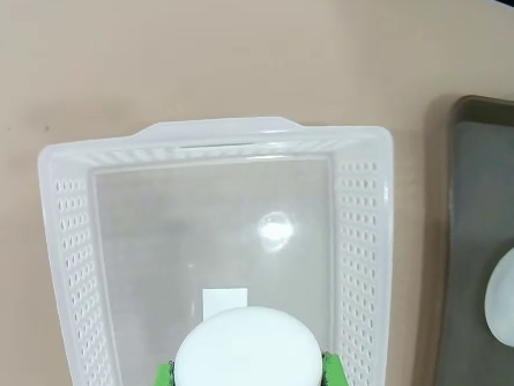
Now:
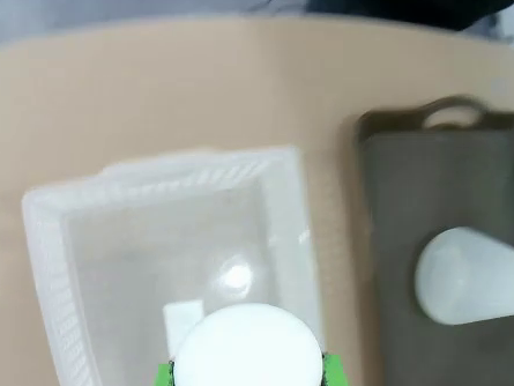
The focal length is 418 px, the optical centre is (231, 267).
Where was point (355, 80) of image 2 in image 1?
[454, 53]
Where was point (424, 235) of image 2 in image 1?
[501, 242]
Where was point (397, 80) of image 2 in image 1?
[498, 62]
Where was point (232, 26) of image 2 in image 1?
out of view
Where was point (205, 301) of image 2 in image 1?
[251, 287]
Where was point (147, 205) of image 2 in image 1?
[196, 166]
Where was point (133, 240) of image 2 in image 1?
[174, 207]
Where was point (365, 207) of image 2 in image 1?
[446, 202]
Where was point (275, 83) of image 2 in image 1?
[365, 40]
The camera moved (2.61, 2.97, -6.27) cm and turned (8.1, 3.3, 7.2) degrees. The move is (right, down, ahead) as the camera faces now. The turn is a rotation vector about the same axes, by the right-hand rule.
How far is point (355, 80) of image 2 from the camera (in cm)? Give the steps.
Match in image 1: (454, 53)
Lens distortion: too large to triangulate
Depth by eye ≈ 39.7 cm
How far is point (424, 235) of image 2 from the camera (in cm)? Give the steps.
Match in image 1: (501, 242)
Lens distortion: too large to triangulate
Depth by eye ≈ 42.2 cm
